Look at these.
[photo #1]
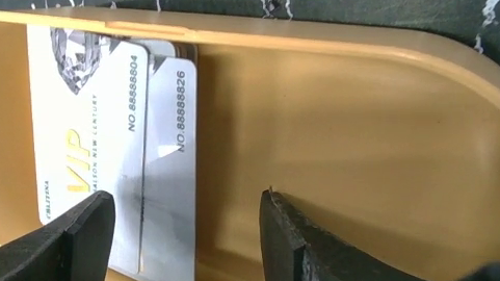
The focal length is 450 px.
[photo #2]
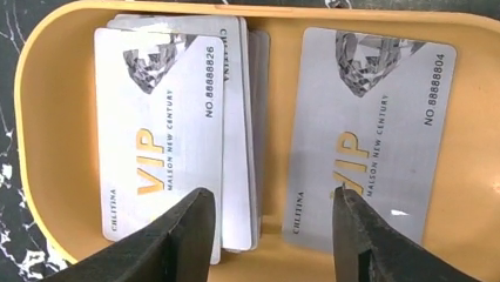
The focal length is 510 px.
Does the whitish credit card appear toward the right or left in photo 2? Right.
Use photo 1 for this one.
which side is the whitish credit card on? Left.
